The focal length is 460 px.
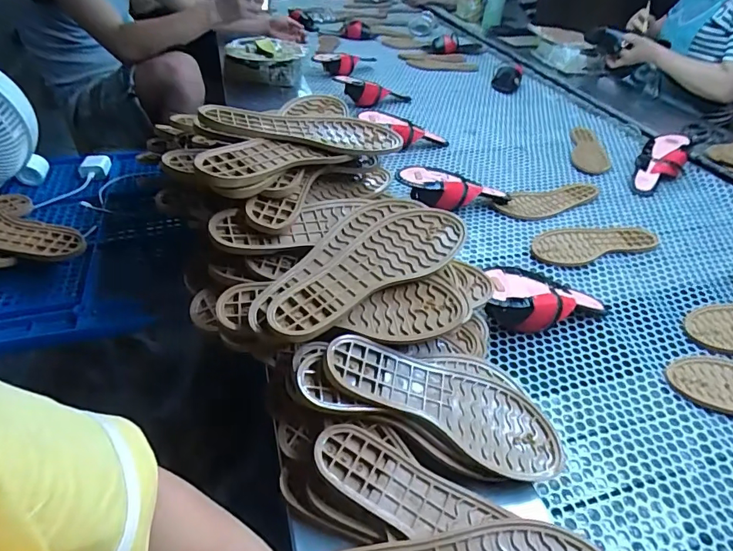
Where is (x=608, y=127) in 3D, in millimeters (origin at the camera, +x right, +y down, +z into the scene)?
(629, -383, 1178)

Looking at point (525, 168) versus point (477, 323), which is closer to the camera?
point (477, 323)

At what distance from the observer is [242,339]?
1.501 feet

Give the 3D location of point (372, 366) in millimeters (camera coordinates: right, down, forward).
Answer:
(6, 90, 453)

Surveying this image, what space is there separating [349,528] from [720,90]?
146.7 centimetres

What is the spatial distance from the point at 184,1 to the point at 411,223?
119.8 centimetres

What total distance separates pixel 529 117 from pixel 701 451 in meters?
0.943

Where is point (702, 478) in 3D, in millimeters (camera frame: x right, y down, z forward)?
(361, 218, 493)

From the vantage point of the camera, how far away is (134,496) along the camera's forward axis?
0.269 meters

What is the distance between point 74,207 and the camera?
0.743 metres

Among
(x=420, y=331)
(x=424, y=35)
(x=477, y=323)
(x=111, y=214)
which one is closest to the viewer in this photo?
(x=420, y=331)

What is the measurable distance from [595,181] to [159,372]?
932mm

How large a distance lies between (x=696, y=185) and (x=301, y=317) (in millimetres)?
932

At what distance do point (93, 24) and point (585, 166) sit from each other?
4.017 feet

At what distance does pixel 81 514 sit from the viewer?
0.230 meters

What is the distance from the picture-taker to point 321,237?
20.59 inches

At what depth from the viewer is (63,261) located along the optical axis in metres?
0.605

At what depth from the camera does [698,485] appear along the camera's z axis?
48.6 centimetres

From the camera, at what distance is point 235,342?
45.8 cm

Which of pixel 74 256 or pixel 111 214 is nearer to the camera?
pixel 74 256

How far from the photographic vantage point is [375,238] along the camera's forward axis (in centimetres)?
52.0

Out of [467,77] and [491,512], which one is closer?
[491,512]

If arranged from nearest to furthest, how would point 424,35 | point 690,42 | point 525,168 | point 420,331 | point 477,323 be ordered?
point 420,331 → point 477,323 → point 525,168 → point 690,42 → point 424,35
